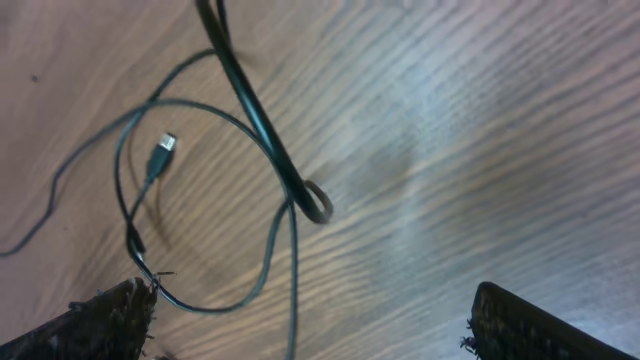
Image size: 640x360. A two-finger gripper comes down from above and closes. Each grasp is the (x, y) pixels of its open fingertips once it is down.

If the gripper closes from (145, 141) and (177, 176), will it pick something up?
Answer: Yes

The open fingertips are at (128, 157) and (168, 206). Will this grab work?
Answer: No

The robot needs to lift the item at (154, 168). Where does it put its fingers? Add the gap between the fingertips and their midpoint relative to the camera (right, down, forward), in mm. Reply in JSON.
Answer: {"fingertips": [[150, 147], [170, 173]], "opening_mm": 33, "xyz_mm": [-147, -17, 304]}

